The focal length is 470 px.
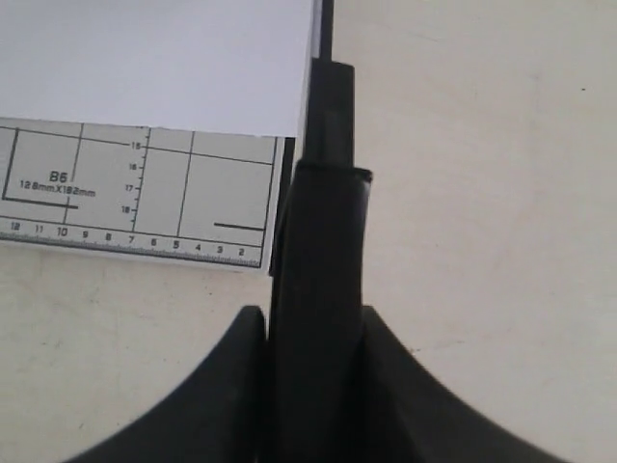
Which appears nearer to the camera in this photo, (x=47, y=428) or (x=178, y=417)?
(x=178, y=417)

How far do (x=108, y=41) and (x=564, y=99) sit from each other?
0.26m

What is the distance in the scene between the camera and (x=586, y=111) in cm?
29.6

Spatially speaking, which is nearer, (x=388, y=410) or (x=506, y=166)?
(x=388, y=410)

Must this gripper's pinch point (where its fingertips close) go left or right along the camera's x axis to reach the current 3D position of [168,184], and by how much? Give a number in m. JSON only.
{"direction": "left", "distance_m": 0.065}

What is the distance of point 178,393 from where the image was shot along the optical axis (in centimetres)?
7.8

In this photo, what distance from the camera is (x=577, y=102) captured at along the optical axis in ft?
0.97

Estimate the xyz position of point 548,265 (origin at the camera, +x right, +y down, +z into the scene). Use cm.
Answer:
(14.1, 3.2, 28.1)

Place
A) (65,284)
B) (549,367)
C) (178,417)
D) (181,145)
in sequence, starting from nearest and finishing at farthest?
(178,417)
(181,145)
(65,284)
(549,367)

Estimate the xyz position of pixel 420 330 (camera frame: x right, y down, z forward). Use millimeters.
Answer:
(64, 67, 268)

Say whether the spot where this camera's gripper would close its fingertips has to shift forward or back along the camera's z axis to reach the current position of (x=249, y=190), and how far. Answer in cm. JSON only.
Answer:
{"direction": "forward", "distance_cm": 10.7}

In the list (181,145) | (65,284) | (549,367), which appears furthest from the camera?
(549,367)

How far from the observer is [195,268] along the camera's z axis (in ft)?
0.84

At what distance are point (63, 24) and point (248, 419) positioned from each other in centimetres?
21.7

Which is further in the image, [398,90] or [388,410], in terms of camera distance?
[398,90]

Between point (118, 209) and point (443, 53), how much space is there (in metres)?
0.21

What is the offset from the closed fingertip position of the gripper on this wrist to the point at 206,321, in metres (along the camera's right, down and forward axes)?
(-0.053, 0.027, 0.135)

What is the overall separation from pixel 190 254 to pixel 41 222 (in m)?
0.07

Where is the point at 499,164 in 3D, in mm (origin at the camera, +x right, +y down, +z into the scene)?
(115, -28, 285)

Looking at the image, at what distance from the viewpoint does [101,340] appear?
24.7 centimetres

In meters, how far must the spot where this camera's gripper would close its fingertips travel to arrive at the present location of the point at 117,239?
0.13

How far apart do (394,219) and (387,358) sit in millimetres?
189

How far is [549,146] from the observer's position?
0.29 m

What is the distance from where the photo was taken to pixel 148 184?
222mm

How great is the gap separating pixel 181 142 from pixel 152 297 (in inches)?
3.38

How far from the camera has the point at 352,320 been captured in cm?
8.8

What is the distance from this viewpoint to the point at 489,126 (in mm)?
287
